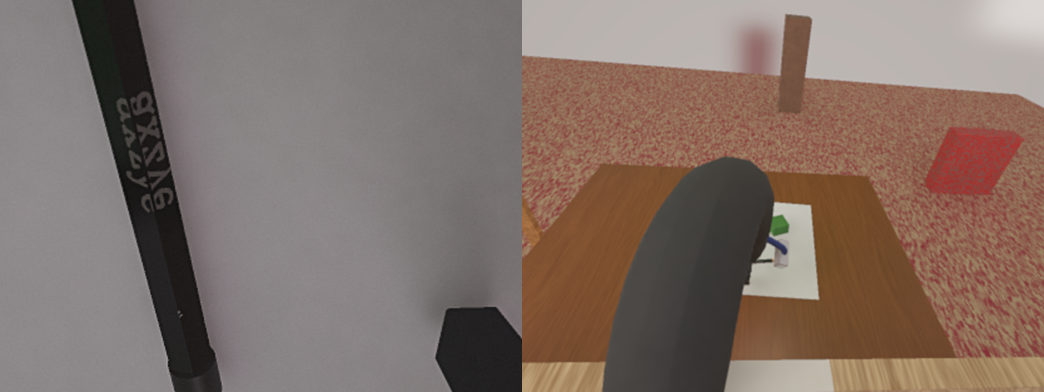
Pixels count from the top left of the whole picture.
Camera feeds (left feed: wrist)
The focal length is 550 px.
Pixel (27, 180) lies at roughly 0.11 m from the camera.
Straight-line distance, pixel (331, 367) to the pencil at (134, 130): 0.06 m.
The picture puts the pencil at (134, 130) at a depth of 0.08 m.
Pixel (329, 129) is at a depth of 0.09 m.
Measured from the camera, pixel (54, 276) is 0.12 m away.
